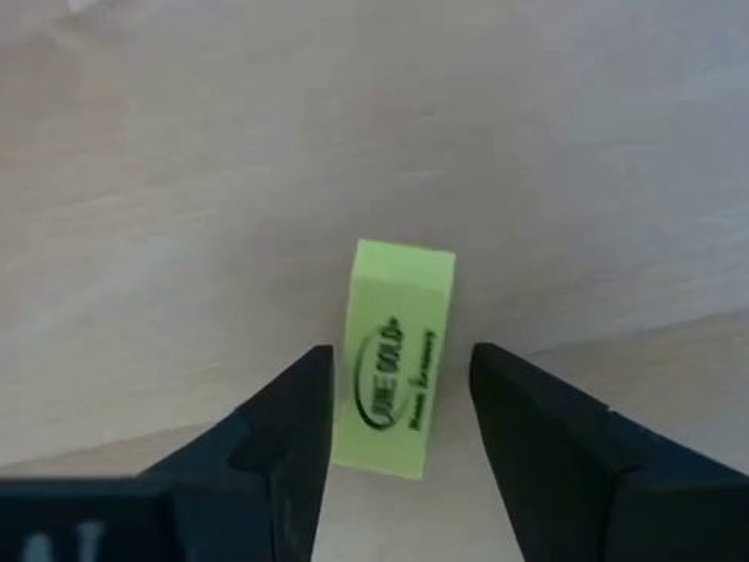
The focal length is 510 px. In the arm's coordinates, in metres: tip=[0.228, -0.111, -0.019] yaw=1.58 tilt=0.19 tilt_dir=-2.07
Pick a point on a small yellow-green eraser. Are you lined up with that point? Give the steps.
Small yellow-green eraser: at (398, 359)
Where the gripper would land: (414, 369)
Gap right in the picture ≈ -0.003 m
Gap up in the picture ≈ 0.005 m
Picture right, in the arm's axes = (cos(yaw), sin(yaw)) = (cos(1.58), sin(1.58)) = (-0.009, 1.000)
Picture up, in the arm's axes = (-sin(yaw), cos(yaw)) = (-1.000, -0.009)
Move = gap right × picture right + gap up × picture up = -0.003 × (-0.009, 1.000) + 0.005 × (-1.000, -0.009) = (-0.005, -0.003) m
New position = tip + move = (0.228, -0.111) + (-0.005, -0.003) = (0.223, -0.114) m
Distance to move = √((-0.005)² + (-0.003)²) = 0.006 m
Lined up (within 0.02 m)? 0.006 < 0.02, so yes
